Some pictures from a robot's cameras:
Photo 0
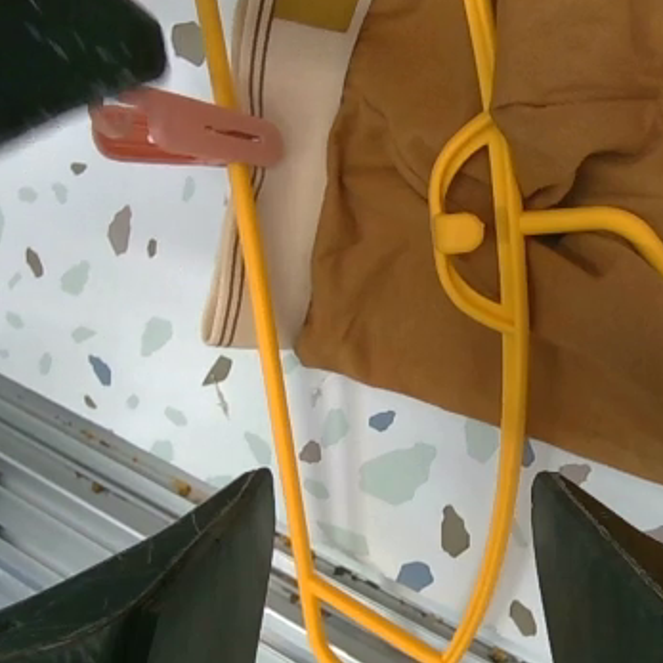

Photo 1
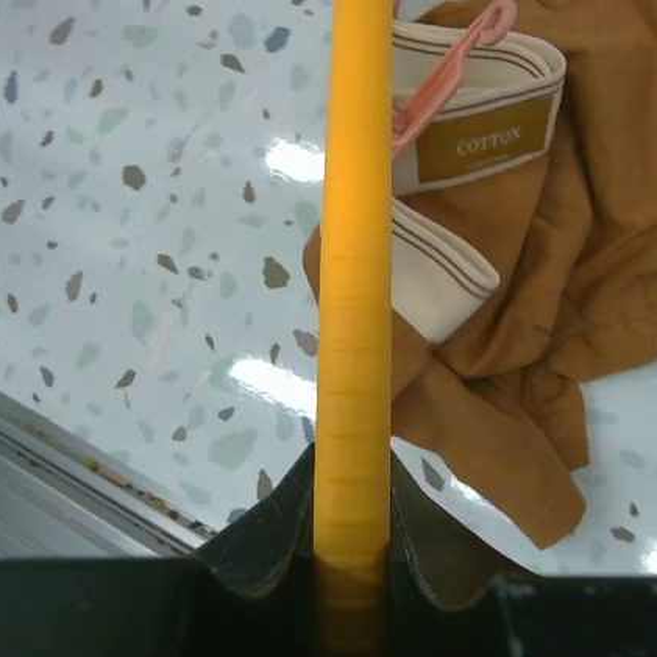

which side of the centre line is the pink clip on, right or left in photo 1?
right

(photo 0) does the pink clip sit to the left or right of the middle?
left

